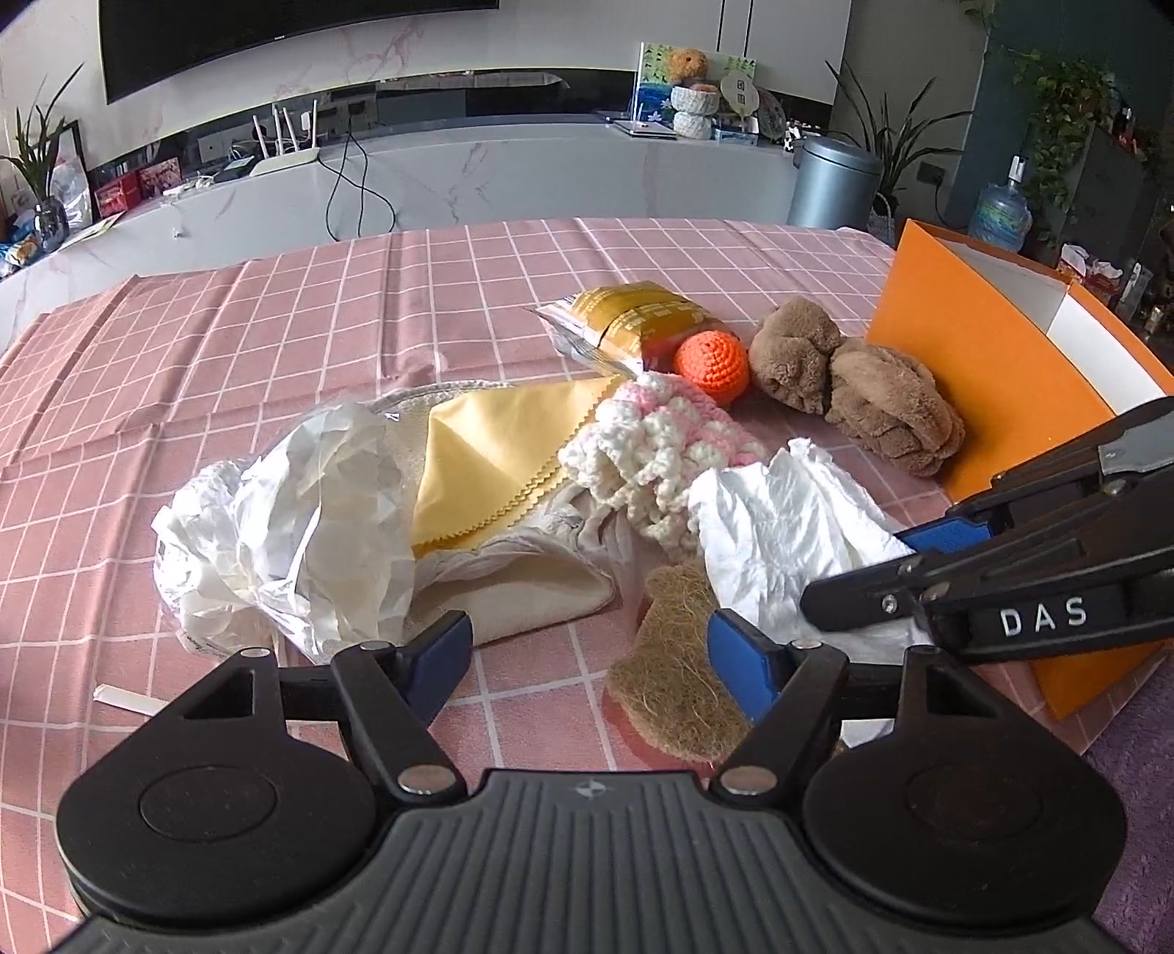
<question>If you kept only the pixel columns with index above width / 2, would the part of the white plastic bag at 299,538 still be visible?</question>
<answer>No.</answer>
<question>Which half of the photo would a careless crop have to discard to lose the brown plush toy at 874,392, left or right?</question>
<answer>Right.</answer>
